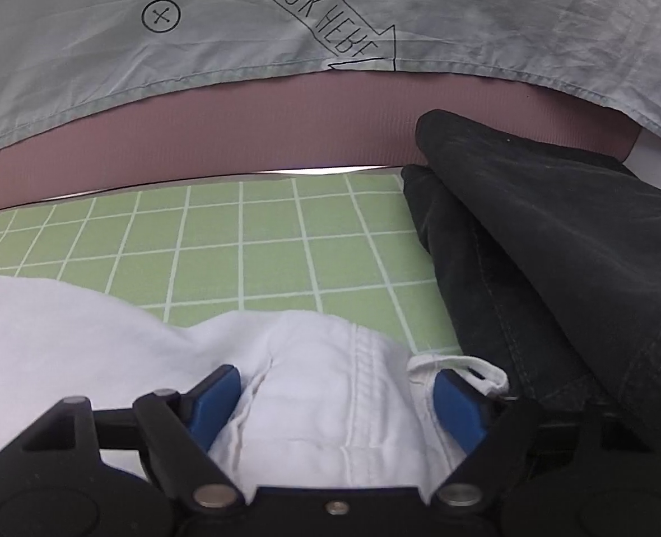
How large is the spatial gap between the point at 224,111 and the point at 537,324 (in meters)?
0.26

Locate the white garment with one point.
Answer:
[332, 376]

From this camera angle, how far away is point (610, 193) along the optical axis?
19.0cm

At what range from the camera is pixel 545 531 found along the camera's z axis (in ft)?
0.14

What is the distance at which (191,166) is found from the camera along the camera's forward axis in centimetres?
30.2

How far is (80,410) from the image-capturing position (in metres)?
0.08

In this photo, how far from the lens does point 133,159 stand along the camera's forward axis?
0.29 m

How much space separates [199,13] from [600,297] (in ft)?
0.98

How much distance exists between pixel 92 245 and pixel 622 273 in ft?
0.92

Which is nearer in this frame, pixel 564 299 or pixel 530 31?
pixel 564 299

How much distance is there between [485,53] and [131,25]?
27.9cm

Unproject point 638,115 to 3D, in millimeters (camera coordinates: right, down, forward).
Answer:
(265, -134, 271)

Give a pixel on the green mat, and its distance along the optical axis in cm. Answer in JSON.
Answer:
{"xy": [220, 242], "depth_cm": 24.4}

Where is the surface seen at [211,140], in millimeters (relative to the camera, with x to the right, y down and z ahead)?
(-90, -96, 297)

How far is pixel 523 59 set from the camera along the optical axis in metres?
0.30

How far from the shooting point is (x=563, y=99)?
0.32m

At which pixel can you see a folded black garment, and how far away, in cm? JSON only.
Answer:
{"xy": [584, 264], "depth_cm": 12.2}

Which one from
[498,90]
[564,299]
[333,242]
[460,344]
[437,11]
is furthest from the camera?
[498,90]

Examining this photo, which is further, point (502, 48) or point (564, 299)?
point (502, 48)

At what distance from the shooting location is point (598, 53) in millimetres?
274
